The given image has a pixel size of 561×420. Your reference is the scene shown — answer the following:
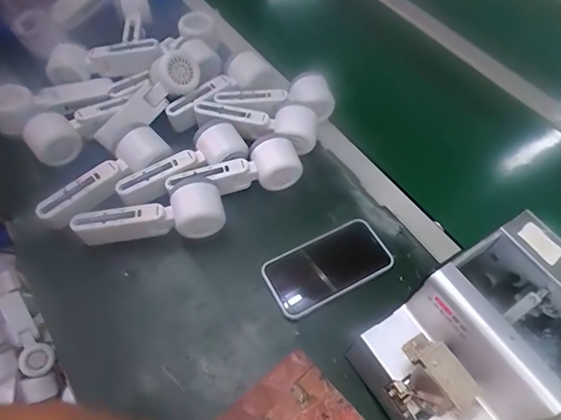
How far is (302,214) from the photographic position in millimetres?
506

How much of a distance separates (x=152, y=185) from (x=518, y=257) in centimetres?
38.2

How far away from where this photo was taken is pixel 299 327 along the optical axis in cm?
44.2

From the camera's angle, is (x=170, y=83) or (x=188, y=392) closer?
(x=188, y=392)

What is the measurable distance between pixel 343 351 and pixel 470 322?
0.501 ft

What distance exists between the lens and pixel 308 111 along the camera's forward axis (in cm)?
54.8

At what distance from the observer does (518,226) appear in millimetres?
350

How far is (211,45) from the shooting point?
0.624 m

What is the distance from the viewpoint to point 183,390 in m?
0.400

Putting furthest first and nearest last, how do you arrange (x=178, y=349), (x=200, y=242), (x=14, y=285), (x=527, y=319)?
(x=14, y=285)
(x=200, y=242)
(x=178, y=349)
(x=527, y=319)

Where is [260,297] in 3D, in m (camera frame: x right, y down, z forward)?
(-0.022, 0.097, 0.454)

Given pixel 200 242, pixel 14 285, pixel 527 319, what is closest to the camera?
pixel 527 319

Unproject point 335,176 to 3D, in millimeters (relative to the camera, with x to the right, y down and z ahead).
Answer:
(71, -43, 525)

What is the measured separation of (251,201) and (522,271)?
0.299 m

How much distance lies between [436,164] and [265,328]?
98.1 centimetres

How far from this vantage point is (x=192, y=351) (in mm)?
424

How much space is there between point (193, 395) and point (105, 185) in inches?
9.85

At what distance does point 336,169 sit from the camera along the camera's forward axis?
530mm

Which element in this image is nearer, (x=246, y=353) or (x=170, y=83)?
(x=246, y=353)

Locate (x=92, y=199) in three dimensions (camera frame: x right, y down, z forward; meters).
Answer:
(-0.218, -0.012, 0.476)

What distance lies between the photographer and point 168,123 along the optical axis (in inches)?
21.03

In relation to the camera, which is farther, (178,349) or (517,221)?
(178,349)

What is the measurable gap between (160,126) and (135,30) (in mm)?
177
